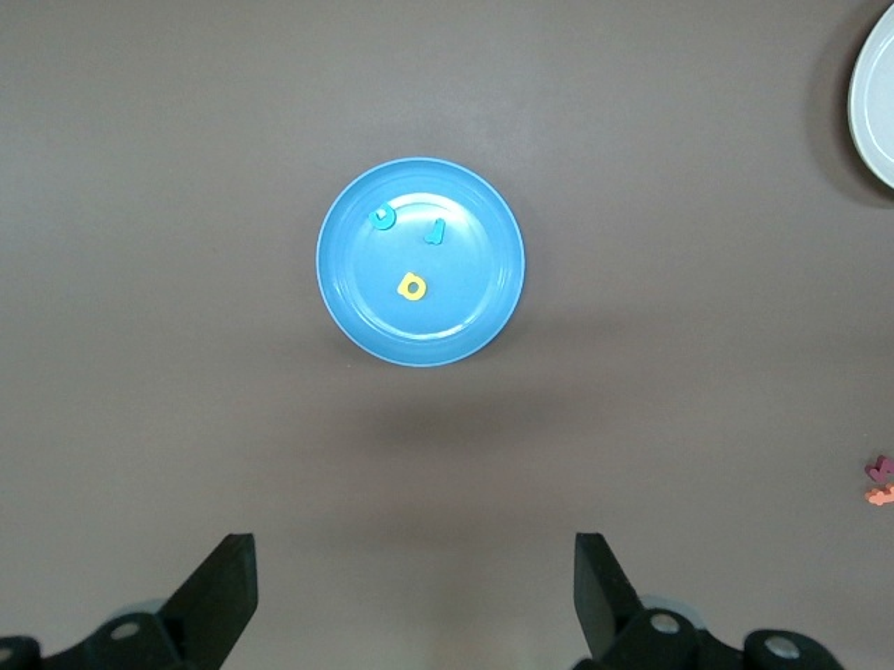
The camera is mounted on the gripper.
Q: What's the image-vertical offset of the blue plate at (421, 250) from the gripper's line in the wrist camera, in centimetres? Just the number. Count down as positive.
A: -11.8
